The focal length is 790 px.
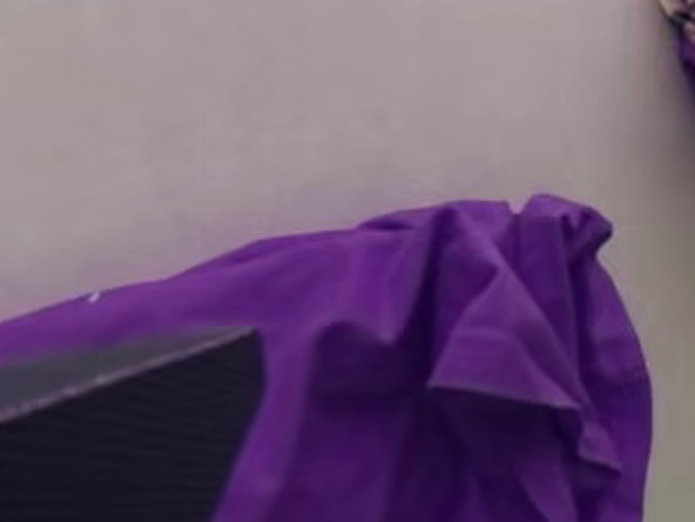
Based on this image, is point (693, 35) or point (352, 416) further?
point (693, 35)

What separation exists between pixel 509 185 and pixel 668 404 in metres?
0.179

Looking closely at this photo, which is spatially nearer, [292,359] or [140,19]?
[292,359]

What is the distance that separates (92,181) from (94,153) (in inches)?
0.42

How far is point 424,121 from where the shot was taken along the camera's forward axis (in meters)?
0.376

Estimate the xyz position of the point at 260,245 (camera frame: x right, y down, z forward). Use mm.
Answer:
(-35, -6, 317)

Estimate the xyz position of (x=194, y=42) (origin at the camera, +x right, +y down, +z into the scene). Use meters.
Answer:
(-0.067, -0.090, 0.320)

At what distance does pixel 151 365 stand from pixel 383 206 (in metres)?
0.285

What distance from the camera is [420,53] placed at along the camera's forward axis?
1.236 feet

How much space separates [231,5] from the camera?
1.079 ft

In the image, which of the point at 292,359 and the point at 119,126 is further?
the point at 119,126

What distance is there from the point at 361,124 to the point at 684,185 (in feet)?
0.796

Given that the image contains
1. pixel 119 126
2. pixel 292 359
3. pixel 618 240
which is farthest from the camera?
pixel 618 240

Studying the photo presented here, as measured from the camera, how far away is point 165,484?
0.278ft

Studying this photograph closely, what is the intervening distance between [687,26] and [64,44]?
388 millimetres

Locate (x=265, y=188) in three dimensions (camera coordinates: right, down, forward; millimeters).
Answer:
(-35, -30, 333)

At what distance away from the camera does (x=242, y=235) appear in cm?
32.6

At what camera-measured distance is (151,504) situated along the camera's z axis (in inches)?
3.25

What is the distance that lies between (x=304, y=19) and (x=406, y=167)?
8.4cm

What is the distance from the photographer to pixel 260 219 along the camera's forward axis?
0.332 meters

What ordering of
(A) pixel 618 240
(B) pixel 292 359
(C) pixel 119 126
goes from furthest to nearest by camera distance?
(A) pixel 618 240 > (C) pixel 119 126 > (B) pixel 292 359

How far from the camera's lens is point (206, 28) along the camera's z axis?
0.323 m

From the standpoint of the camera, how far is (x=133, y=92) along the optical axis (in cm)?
30.6
